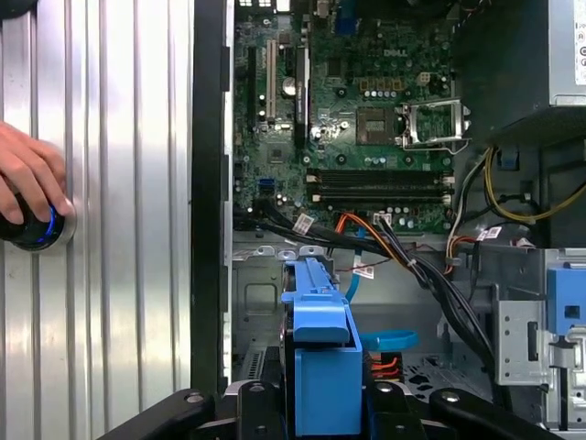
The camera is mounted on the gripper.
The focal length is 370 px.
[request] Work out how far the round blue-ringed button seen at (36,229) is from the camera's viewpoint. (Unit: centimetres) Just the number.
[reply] 38.4
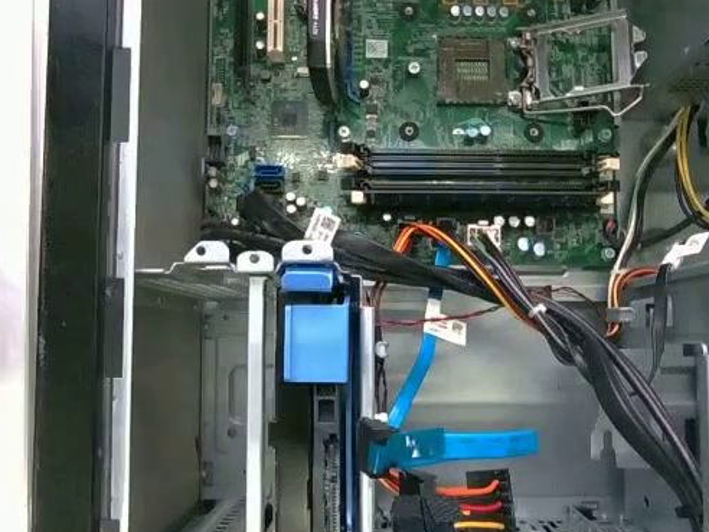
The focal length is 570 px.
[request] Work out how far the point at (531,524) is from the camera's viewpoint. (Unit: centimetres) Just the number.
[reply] 32.1
